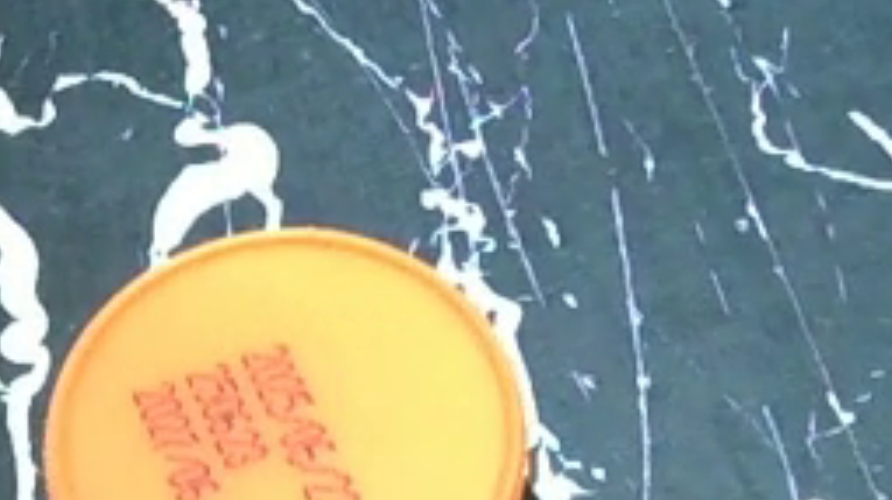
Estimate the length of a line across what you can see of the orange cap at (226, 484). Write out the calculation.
Real span ≈ 2.7 cm
Opposite edges: (50, 484), (522, 484)
Span in the image = 522 - 50 = 472 px
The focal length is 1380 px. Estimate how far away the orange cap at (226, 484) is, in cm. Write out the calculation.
Depth = focal length × real span / span in the image = 1380 × 2.7 / 472 = 7.9 cm
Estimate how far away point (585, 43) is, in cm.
21.8
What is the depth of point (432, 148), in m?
0.212
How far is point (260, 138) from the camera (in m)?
0.215
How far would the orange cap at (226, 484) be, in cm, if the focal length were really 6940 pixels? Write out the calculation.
Depth = focal length × real span / span in the image = 6940 × 2.7 / 472 = 39.7 cm
